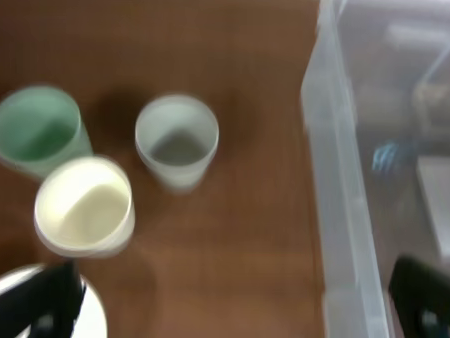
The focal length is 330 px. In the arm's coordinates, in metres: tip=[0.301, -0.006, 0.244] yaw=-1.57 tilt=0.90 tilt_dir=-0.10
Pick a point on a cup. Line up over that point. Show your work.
Cup: pixel (37, 134)
Where the gripper would land: (206, 299)
Error right in the picture ≈ -0.188 m
Error up in the picture ≈ 0.157 m
Picture right, in the arm's axes = (cos(yaw), sin(yaw)) = (cos(-1.57), sin(-1.57)) = (0.001, -1.000)
Picture up, in the arm's axes = (-sin(yaw), cos(yaw)) = (1.000, 0.001)
Move = error right · picture right + error up · picture up = -0.188 · (0.001, -1.000) + 0.157 · (1.000, 0.001) = (0.157, 0.188) m
Target = tip + move = (0.301, -0.006) + (0.157, 0.188) = (0.458, 0.182) m
Length of the move = √(0.157² + 0.188²) = 0.245 m
Already lined up (within 0.02 m)? 0.245 ≥ 0.02, so no
